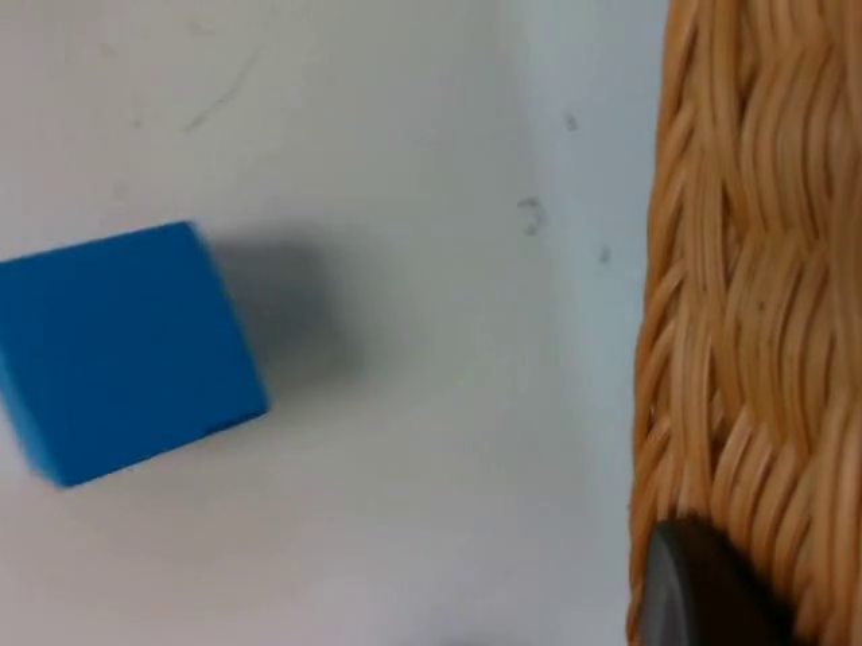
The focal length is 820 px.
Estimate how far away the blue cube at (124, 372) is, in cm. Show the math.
Real span ≈ 5.0 cm
Opposite edges: (78, 245), (155, 455)
Apparent span = √((155 − 78)² + (455 − 245)²) = 224 px
Distance = focal length × real span ÷ apparent span = 820 × 5.0 ÷ 224 = 18.3 cm
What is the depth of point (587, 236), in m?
0.339
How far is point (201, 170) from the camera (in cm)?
25.4
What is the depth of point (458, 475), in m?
0.293
